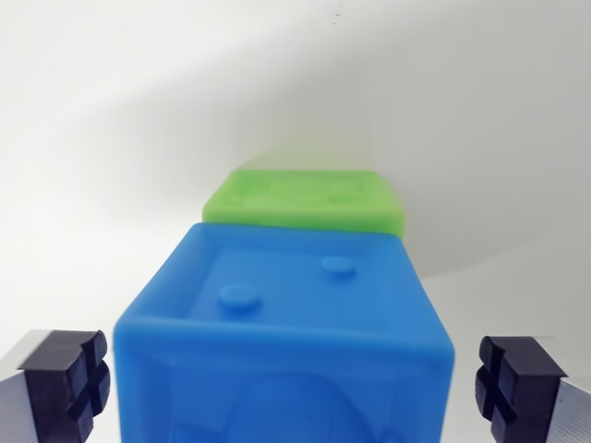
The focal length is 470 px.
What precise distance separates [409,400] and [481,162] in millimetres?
115

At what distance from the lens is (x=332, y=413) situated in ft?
0.259

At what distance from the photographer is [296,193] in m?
0.141

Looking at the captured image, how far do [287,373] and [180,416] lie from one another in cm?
2.0

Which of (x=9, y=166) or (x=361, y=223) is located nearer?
(x=361, y=223)

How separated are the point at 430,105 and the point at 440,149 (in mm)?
16

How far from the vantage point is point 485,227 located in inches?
6.92

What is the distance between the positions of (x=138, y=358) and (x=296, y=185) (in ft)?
0.288

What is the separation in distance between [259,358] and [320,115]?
0.108 metres

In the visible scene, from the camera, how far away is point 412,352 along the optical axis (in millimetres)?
75

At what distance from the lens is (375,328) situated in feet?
0.258

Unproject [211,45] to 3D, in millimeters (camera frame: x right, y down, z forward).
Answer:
(-31, -60, 158)

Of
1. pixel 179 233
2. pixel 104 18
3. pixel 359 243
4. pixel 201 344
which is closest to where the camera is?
pixel 201 344

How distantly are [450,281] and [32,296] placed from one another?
0.164 metres

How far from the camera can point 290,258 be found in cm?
10.4

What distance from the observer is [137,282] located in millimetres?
184

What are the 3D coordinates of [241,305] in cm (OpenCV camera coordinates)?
(-1.1, 1.4, 8.1)

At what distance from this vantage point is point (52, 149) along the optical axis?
169 millimetres

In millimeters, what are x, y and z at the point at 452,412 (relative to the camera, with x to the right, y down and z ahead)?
(63, 80, 200)

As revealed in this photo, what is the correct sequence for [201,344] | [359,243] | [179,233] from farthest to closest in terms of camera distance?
1. [179,233]
2. [359,243]
3. [201,344]

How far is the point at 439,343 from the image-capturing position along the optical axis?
0.248 ft

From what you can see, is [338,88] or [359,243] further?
[338,88]
